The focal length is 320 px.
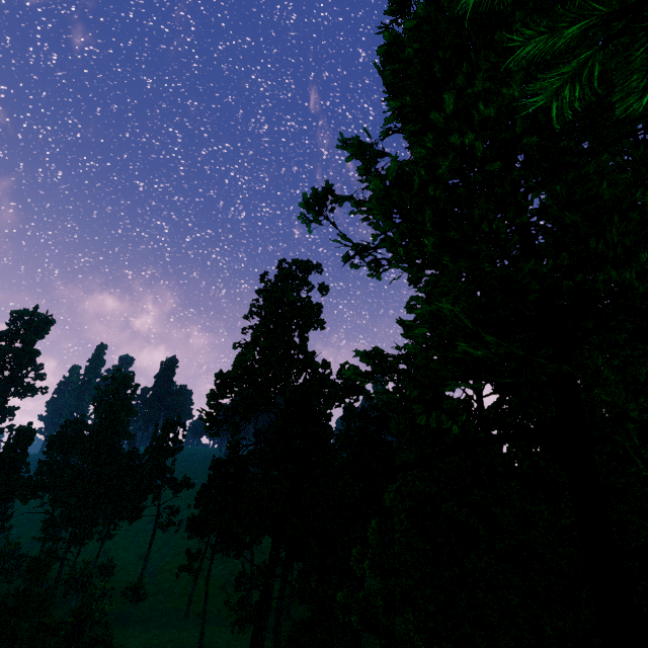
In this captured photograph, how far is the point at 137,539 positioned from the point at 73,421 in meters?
34.6

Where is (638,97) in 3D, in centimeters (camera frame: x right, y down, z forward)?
(144, -103, 148)

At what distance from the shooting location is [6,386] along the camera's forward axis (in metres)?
76.8

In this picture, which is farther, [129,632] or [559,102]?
[129,632]

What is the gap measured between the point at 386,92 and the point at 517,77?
33.8 feet

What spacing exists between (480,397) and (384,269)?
9640 millimetres

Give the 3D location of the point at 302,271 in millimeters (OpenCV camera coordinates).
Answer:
(-3515, -8419, 52312)

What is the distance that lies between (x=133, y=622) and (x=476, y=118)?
72.8 m

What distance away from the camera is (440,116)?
555 cm

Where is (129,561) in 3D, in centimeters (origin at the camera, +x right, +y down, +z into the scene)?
(-4188, 5102, 6962)

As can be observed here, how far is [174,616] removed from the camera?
172ft

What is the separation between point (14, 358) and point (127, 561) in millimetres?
54932

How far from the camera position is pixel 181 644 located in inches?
1732

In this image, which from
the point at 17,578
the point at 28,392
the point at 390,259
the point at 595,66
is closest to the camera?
the point at 595,66

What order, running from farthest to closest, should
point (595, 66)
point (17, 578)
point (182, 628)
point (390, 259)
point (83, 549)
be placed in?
point (83, 549) → point (17, 578) → point (182, 628) → point (390, 259) → point (595, 66)

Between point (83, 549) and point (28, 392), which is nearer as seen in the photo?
point (83, 549)

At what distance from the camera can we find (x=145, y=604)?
179ft

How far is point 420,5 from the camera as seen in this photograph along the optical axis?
7855 millimetres

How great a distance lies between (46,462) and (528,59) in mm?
84458

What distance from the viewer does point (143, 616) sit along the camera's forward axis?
51.3m

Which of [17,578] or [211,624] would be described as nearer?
[211,624]

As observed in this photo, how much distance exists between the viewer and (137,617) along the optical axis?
167 ft

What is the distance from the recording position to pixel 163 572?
212 ft
